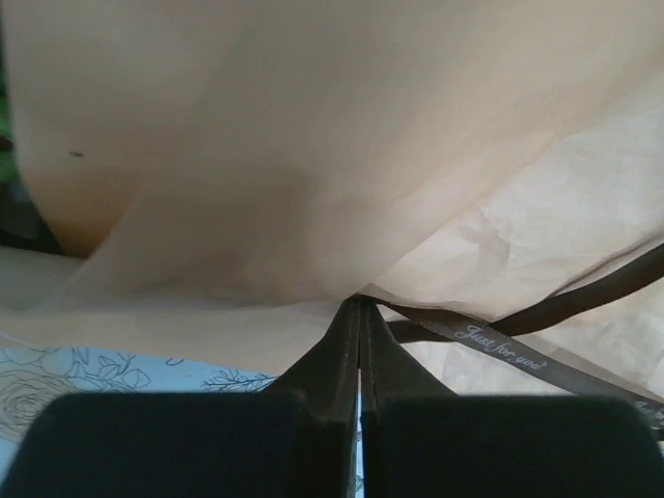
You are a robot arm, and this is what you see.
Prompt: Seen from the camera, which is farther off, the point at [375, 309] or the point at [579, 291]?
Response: The point at [579, 291] is the more distant one.

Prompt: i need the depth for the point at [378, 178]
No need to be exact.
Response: Estimated at 13 cm.

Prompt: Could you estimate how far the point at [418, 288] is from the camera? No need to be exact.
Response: Somewhere near 14 cm.

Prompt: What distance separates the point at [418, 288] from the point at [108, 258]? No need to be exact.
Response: The distance is about 9 cm.

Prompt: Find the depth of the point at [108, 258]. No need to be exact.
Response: It's about 13 cm away.

